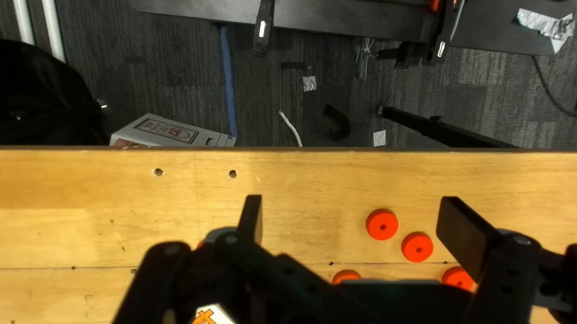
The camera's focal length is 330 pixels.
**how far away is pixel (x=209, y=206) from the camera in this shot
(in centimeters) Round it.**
38 centimeters

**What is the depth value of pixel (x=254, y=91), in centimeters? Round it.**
122 centimeters

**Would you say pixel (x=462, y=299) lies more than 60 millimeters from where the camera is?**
Yes

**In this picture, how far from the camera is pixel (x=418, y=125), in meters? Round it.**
1.02 meters

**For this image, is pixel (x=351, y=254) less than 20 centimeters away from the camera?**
No

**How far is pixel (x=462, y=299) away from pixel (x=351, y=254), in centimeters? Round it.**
32 centimeters

